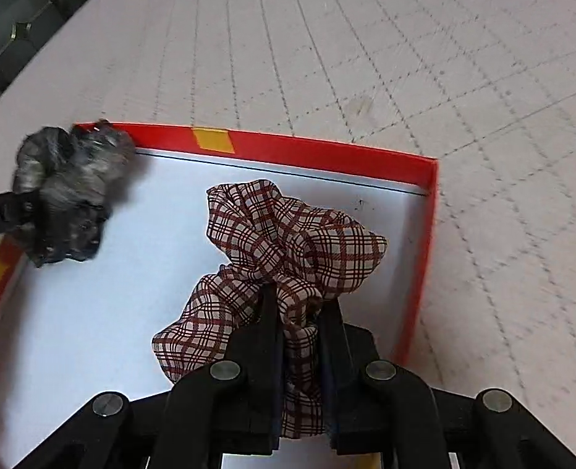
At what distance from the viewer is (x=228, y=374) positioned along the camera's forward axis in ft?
0.260

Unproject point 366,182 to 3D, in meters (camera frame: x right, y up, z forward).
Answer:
(0.039, 0.025, 0.184)

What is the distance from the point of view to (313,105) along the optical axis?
23.2 cm

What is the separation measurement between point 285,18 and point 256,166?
16.8cm

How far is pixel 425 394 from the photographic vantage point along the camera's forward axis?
2.81 inches

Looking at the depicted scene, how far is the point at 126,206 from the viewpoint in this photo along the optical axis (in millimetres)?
223

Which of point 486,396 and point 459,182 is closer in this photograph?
point 486,396

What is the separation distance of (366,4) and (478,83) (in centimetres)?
13.2

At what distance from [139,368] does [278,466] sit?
0.082 meters

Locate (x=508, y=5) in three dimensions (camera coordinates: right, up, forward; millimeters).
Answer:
(186, 186, 234)

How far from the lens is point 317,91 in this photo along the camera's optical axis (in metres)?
0.236

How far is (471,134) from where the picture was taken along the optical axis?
0.190 m

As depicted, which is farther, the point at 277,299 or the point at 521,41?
the point at 521,41

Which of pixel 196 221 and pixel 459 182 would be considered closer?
pixel 459 182

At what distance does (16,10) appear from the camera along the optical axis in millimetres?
625

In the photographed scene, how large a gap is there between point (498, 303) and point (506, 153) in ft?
0.276

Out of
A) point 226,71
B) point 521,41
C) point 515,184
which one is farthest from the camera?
point 226,71

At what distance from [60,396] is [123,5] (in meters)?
0.489

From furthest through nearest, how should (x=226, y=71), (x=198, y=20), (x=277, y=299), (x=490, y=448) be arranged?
(x=198, y=20)
(x=226, y=71)
(x=277, y=299)
(x=490, y=448)

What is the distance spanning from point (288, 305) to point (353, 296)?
64 mm

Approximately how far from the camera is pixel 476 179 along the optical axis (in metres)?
0.177

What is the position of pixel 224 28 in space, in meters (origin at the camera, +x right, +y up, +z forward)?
(-0.060, 0.186, 0.305)

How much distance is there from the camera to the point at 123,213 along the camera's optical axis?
22.1 cm
